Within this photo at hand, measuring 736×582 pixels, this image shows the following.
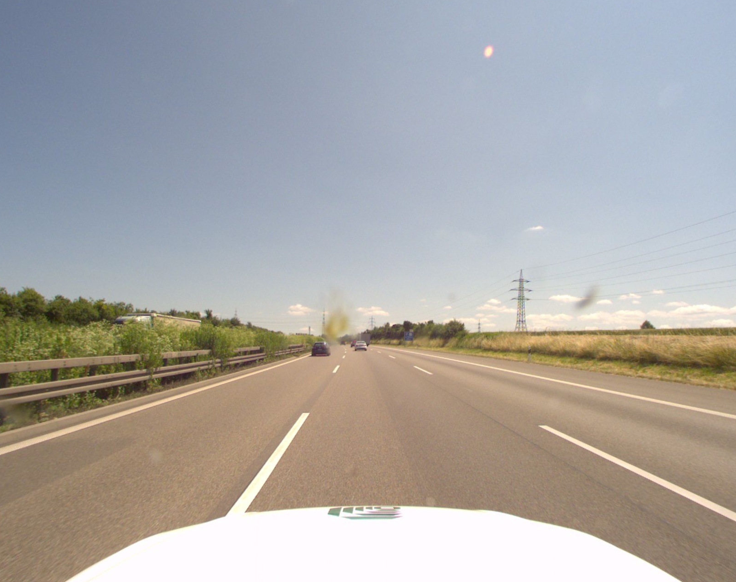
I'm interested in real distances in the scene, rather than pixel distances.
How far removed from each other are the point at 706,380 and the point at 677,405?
8.28 metres

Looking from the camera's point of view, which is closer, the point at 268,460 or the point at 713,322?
the point at 268,460

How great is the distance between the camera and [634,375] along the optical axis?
1768 centimetres

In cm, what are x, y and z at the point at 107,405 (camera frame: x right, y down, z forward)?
(-571, 248, 935)

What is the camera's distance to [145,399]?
11.0m

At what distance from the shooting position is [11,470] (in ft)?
16.5

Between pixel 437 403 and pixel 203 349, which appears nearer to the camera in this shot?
pixel 437 403

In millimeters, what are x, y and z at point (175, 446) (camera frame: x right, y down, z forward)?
(-2755, 2194, 6093)

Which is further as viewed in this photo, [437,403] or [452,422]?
[437,403]

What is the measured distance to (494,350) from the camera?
45.3 m

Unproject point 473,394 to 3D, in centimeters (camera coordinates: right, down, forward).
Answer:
(284, 279, 1191)

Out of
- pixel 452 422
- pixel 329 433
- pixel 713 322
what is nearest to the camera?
pixel 329 433

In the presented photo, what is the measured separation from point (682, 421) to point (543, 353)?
2668cm

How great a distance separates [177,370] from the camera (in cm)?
1445

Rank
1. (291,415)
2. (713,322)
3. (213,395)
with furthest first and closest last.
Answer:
(713,322) → (213,395) → (291,415)

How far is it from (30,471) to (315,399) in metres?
6.77

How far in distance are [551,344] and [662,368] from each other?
13325 millimetres

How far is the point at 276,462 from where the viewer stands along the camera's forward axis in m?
5.41

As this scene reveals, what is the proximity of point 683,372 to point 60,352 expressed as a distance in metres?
22.0

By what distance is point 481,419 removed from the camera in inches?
319

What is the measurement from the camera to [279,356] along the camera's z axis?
1317 inches

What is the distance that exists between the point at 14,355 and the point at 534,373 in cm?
1755

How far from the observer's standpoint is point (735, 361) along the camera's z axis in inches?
670
